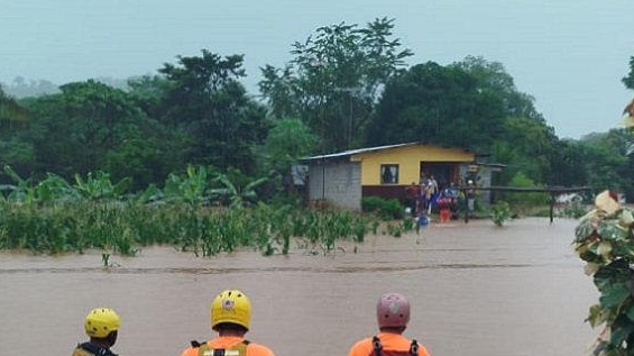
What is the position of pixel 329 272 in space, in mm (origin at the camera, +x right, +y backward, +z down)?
(204, -18030, 1563)

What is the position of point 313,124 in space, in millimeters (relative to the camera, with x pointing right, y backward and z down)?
(-201, -63171, -3115)

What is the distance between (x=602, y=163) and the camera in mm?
56757

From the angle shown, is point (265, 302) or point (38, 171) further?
point (38, 171)

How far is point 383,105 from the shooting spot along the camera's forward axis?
55.3 meters

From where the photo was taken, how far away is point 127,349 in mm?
10388

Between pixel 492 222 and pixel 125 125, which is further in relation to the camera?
pixel 125 125

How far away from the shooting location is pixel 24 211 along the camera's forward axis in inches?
857

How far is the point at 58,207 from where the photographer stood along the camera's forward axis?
80.2 ft

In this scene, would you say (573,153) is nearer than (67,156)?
No

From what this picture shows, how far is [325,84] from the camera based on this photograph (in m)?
62.3

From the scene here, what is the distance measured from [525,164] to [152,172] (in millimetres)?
19132

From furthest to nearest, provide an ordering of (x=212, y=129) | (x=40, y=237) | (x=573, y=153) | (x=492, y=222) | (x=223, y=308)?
(x=573, y=153), (x=212, y=129), (x=492, y=222), (x=40, y=237), (x=223, y=308)

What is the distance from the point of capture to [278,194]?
46.7 m

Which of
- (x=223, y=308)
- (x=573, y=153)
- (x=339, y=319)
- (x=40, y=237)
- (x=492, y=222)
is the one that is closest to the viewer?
(x=223, y=308)

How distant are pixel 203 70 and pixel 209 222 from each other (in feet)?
81.8

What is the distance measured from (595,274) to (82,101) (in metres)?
44.3

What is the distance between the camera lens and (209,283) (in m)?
16.0

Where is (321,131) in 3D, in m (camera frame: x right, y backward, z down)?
(0.25, -62.55, -2.63)

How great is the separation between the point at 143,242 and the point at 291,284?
6.54 metres

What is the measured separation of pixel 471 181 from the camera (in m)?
40.6

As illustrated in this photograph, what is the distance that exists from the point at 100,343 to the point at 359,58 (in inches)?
2219

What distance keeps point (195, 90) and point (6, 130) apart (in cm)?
841
